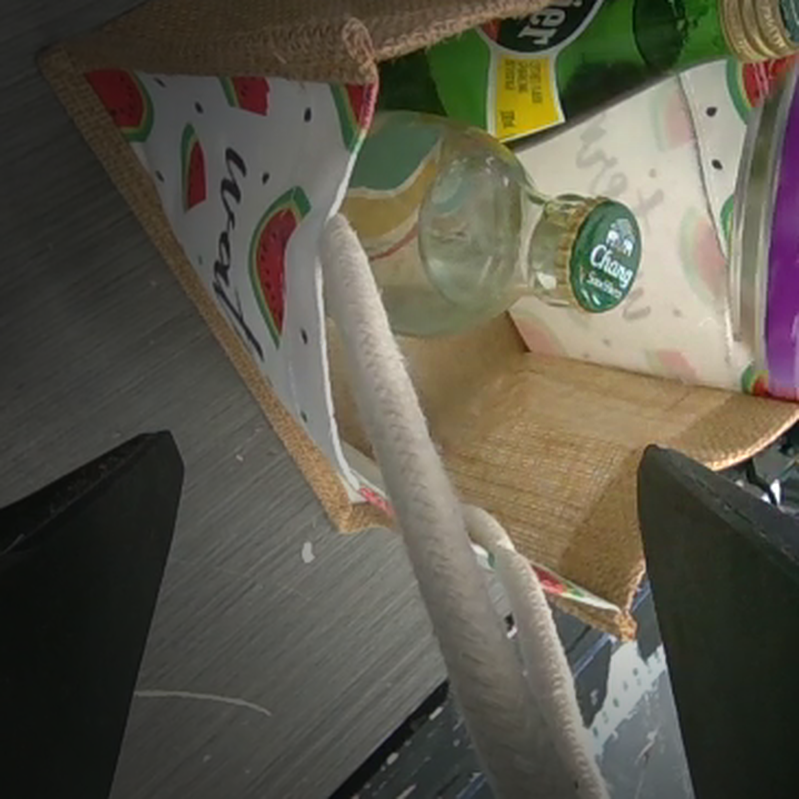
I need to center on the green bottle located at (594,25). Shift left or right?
Pretty sure it's right.
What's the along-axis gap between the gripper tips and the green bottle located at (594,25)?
133 mm or so.
